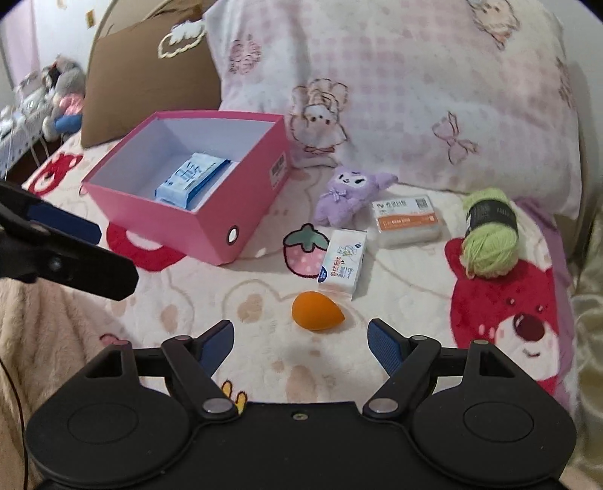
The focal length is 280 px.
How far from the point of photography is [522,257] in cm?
30.0

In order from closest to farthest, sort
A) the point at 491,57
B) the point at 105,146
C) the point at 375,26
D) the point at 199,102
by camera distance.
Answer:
the point at 491,57
the point at 375,26
the point at 199,102
the point at 105,146

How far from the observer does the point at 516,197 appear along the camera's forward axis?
332 mm

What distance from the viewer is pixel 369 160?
39.9 centimetres

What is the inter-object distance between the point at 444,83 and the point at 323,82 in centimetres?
18.6

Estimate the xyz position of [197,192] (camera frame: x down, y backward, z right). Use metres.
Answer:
(-0.117, -0.438, -0.171)

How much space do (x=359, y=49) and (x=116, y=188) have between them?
1.543 feet

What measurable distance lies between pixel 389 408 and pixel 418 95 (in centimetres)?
41.5

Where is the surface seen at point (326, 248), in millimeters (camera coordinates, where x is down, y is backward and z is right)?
(-17, -355, 34)

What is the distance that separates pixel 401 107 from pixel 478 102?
0.12 metres

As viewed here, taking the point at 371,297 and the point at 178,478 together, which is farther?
the point at 371,297

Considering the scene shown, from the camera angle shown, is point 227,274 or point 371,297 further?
point 227,274

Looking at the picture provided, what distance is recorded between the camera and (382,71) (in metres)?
0.33

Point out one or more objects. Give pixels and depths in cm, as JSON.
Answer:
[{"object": "pink box", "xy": [196, 218], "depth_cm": 26.8}]

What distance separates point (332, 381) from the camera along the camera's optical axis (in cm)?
25.9

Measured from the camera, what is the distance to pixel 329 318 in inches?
11.12

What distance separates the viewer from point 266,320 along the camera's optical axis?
1.006 feet

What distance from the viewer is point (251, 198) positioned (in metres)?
0.35
